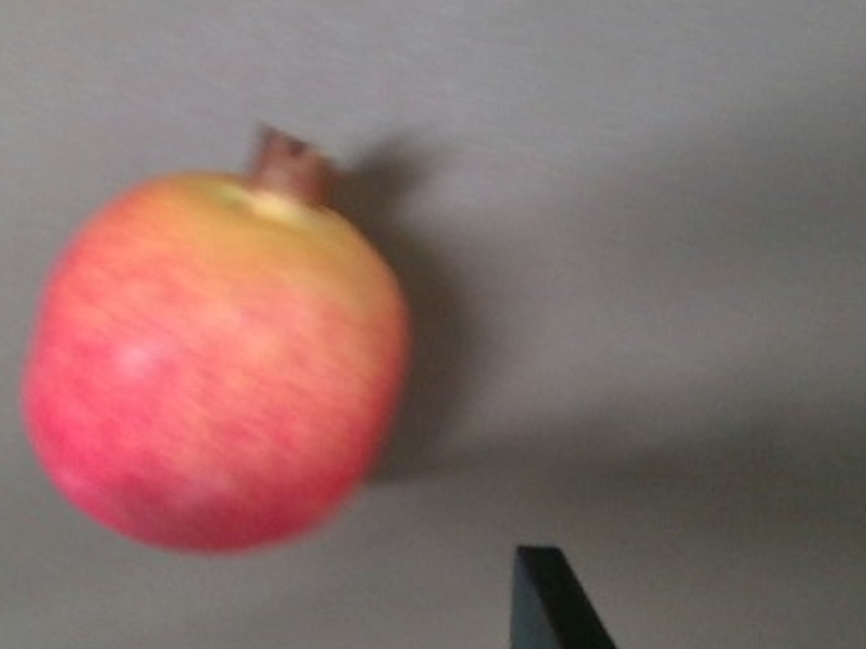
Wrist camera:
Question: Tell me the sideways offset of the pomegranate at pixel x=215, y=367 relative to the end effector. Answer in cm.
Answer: left 0.5 centimeters

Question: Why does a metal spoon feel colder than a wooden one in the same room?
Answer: Metal conducts heat away from your hand faster than wood does.

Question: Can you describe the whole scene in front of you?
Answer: A single red and yellow pomegranate is on the left, with its brown crown pointing toward the top of the view. It is on a plain grey surface, with soft shadows falling to its right. A dark tapered piece, probably part of my gripper, comes in from the bottom edge, and the view is a little blurry.

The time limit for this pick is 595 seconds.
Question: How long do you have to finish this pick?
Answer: 595 seconds

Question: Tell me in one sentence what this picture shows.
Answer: A slightly blurry pomegranate, red with a yellowish top, sits on a plain grey surface, with a dark tapered piece at the bottom edge.

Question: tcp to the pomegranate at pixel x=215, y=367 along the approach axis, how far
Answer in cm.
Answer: 1.1 centimeters

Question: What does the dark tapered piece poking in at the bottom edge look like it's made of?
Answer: Probably plastic or metal

